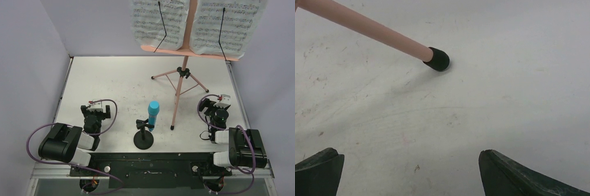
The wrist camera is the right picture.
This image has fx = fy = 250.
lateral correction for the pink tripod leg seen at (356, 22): Left.
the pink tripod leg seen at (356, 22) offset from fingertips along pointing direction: 9.2 cm.
